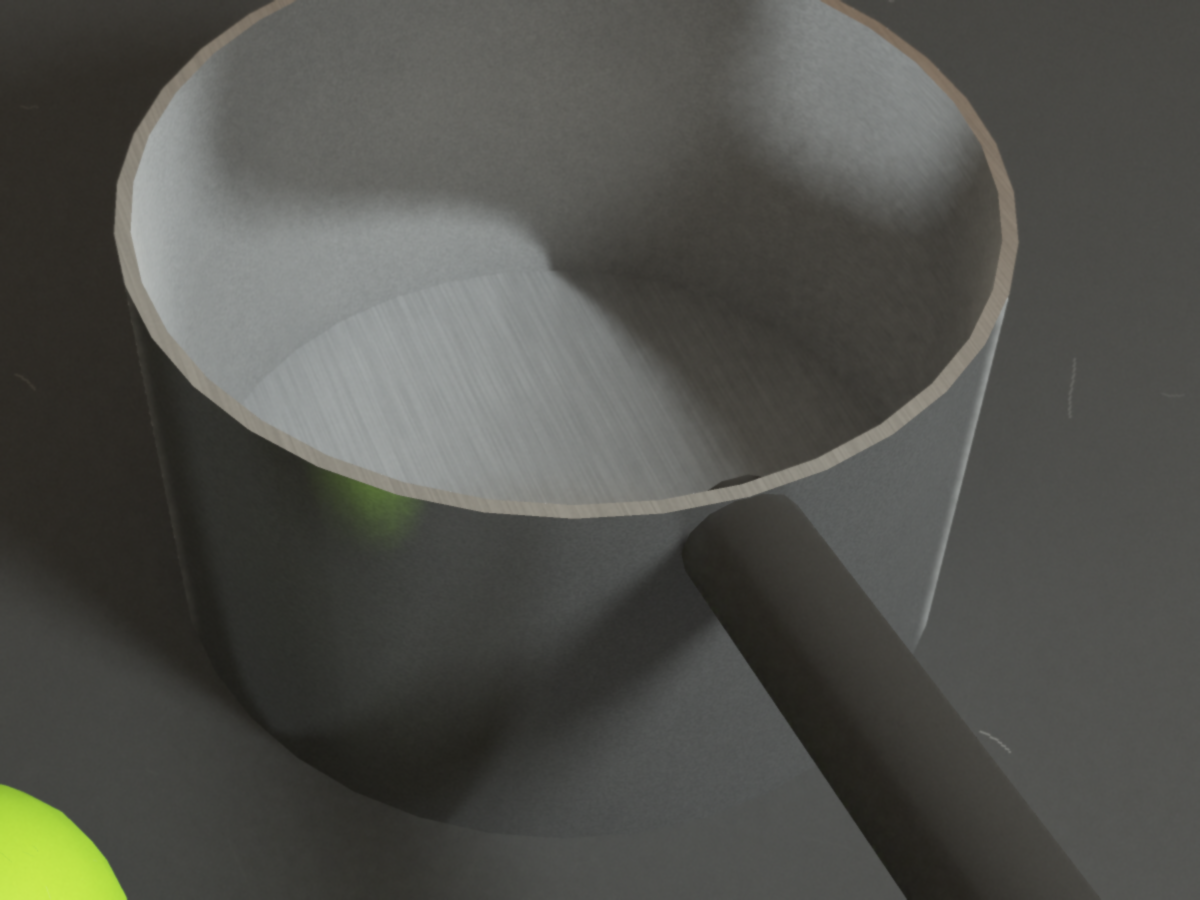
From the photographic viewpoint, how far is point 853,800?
332mm

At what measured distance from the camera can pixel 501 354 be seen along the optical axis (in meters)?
0.530

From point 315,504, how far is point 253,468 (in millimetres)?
14

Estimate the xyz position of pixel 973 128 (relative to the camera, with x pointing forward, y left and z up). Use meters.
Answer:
(0.447, -0.074, 0.063)

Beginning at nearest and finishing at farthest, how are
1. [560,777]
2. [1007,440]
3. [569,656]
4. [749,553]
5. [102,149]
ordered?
[749,553], [569,656], [560,777], [1007,440], [102,149]

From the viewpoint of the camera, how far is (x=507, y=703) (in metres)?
0.410

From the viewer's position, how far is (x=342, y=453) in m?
0.506

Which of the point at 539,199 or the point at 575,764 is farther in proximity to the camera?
the point at 539,199

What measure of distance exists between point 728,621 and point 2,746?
167mm

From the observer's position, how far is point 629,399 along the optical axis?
52.1 cm

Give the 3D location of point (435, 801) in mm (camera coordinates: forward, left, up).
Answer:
(438, 32, -68)

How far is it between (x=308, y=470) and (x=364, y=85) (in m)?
0.143

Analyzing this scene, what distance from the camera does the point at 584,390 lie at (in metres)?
0.522

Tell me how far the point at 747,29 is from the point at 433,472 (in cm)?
11.9

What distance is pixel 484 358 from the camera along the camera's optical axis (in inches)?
20.82

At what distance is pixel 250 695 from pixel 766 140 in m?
0.168

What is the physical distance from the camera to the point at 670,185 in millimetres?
528

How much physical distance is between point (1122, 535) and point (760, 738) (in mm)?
114

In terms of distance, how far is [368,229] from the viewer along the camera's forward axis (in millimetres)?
524

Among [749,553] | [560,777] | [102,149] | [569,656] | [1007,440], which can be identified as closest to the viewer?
[749,553]

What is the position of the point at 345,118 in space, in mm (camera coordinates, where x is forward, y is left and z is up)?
(499, 56, 73)

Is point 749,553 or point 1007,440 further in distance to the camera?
point 1007,440
